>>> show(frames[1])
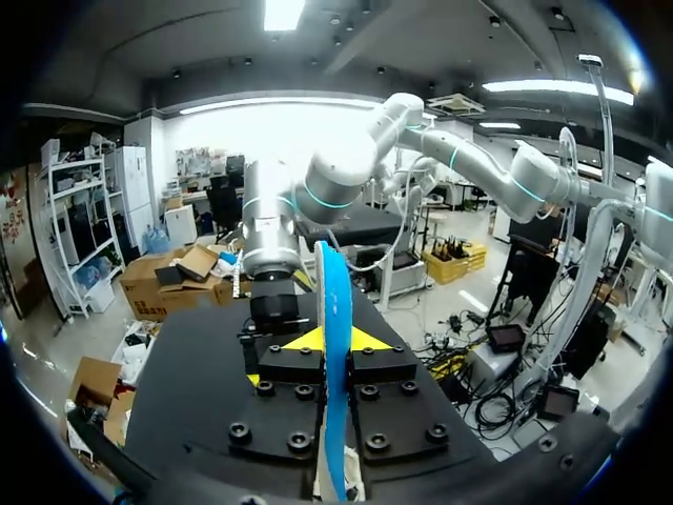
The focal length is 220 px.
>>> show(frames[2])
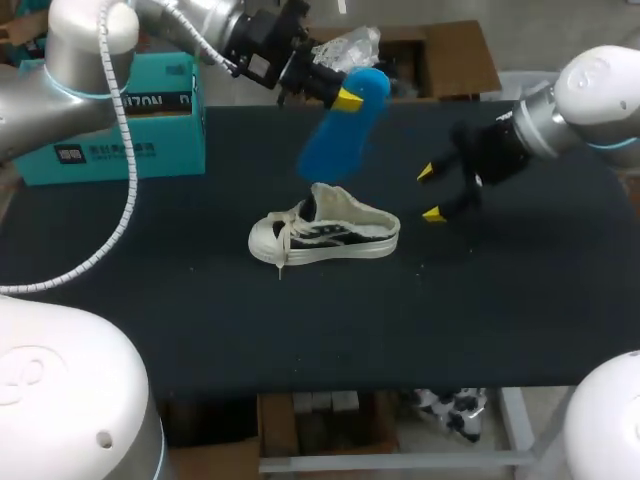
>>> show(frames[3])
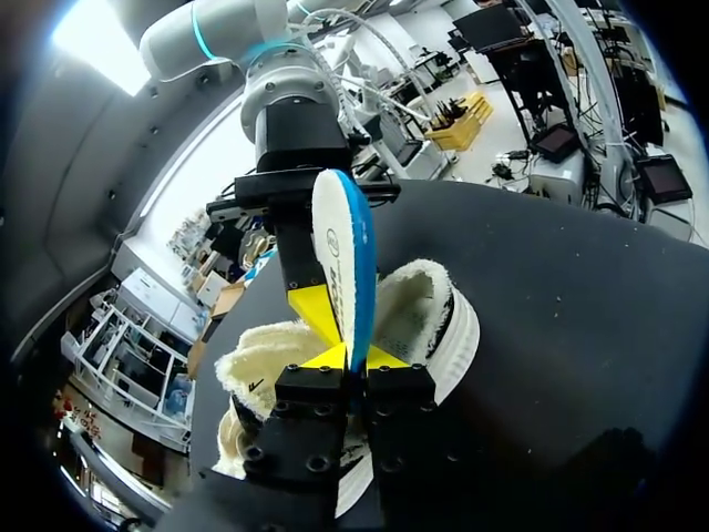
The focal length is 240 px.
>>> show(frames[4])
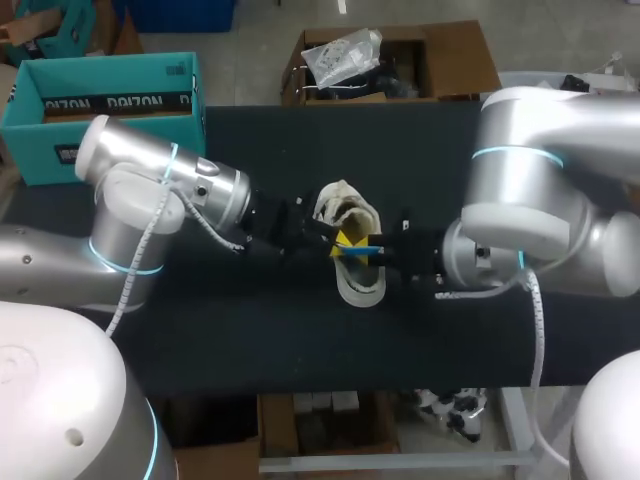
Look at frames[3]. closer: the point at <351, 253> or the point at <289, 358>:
point at <351, 253>
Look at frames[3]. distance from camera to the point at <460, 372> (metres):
0.10
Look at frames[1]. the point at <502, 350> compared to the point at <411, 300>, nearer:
point at <502, 350>
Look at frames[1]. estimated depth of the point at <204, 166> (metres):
3.87
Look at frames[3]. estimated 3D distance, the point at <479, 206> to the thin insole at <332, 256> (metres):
0.18
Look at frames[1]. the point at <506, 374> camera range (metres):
0.81
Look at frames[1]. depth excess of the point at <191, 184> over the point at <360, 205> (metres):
1.88
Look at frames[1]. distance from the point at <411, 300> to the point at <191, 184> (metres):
4.65
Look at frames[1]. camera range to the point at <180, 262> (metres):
1.14
